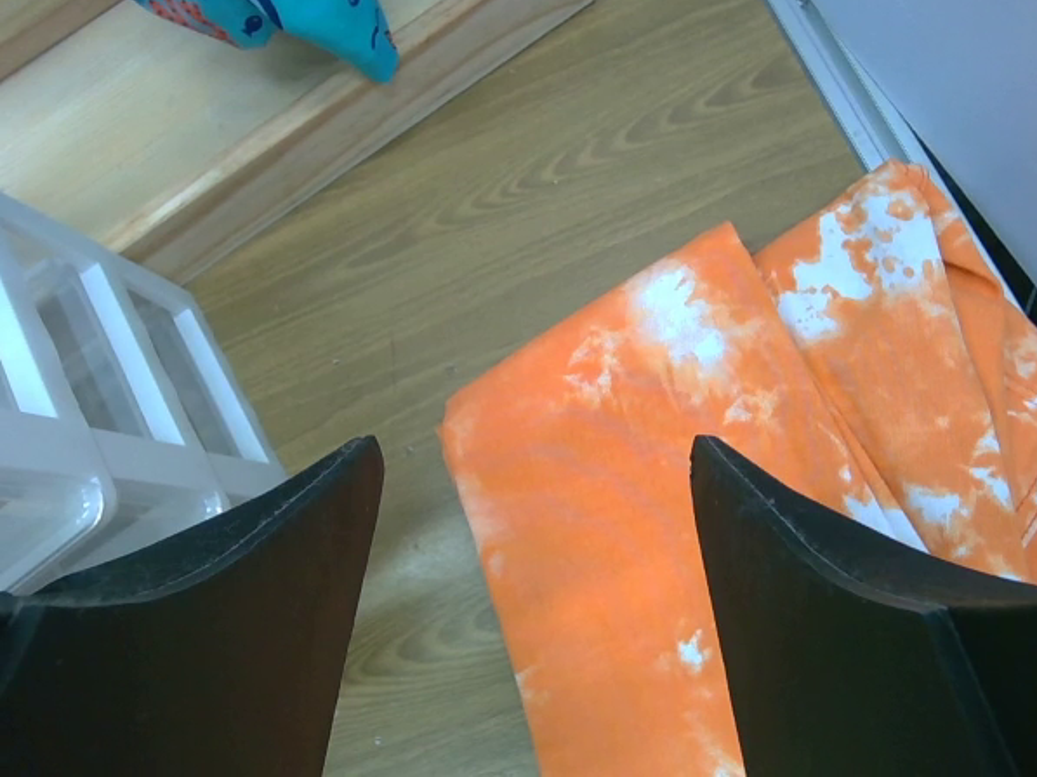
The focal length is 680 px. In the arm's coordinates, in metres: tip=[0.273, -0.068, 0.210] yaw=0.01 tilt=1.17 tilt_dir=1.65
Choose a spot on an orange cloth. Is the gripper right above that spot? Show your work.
Orange cloth: at (862, 358)
Going straight down, the gripper lands at: (607, 514)
Error right in the picture ~ 0.115 m
Error up in the picture ~ 0.063 m
Picture right, in the arm's axes = (cos(yaw), sin(yaw)) = (cos(0.01), sin(0.01)) = (1.000, 0.010)
Picture up, in the arm's axes = (-sin(yaw), cos(yaw)) = (-0.010, 1.000)
Move = error right * picture right + error up * picture up = 0.115 * (1.000, 0.010) + 0.063 * (-0.010, 1.000) = (0.114, 0.064) m
Goal = tip + move = (0.273, -0.068) + (0.114, 0.064) = (0.387, -0.004) m
Length of the move = sqrt(0.114**2 + 0.064**2) = 0.131 m
Lined up (within 0.02 m)? 0.131 >= 0.02, so no
